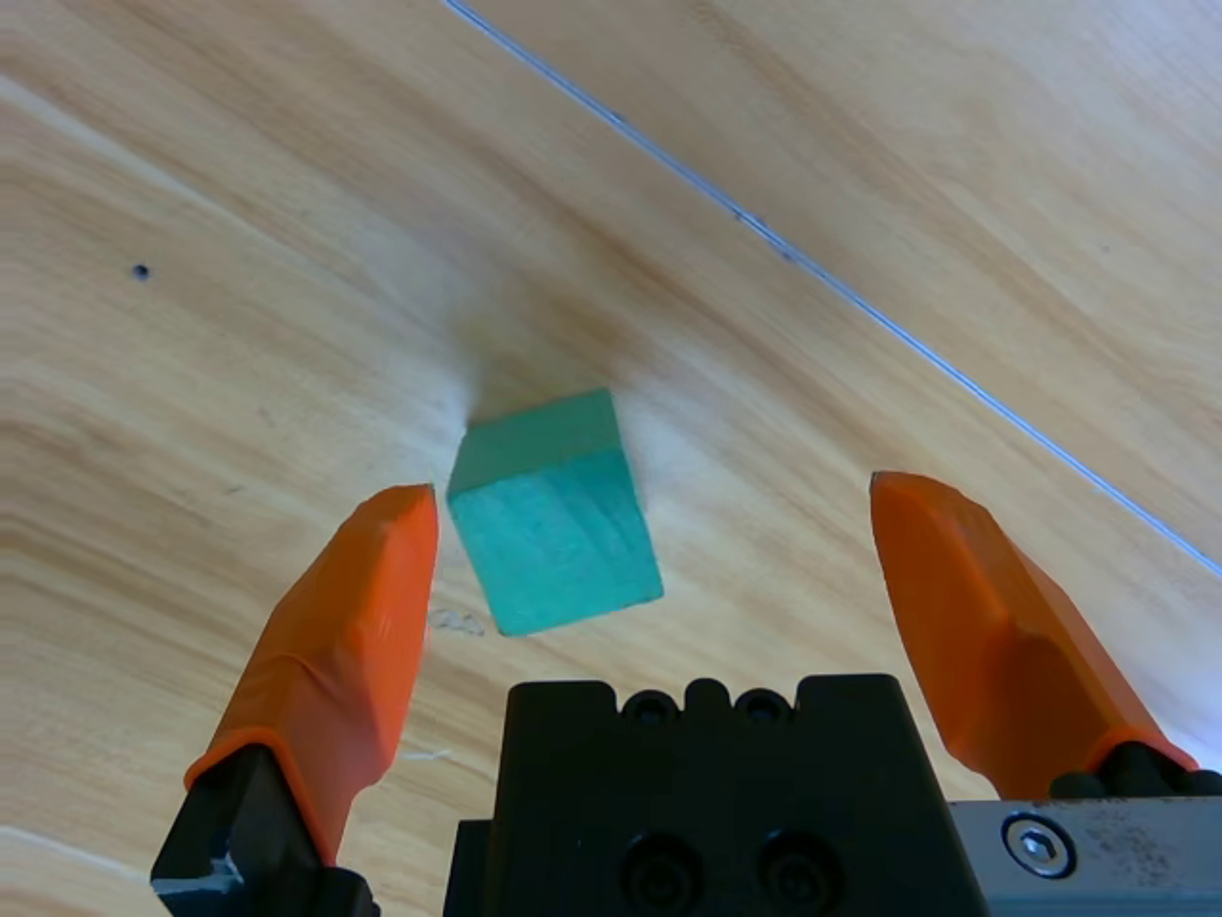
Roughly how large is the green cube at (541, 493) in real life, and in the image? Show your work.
Real span ≈ 5.5 cm
Opposite edges: (519, 411), (576, 619)
Span in pixels = √((576 − 519)² + (619 − 411)²) = 216 px
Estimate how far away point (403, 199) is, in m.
0.175
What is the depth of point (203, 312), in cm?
18.1
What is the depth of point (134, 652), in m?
0.219
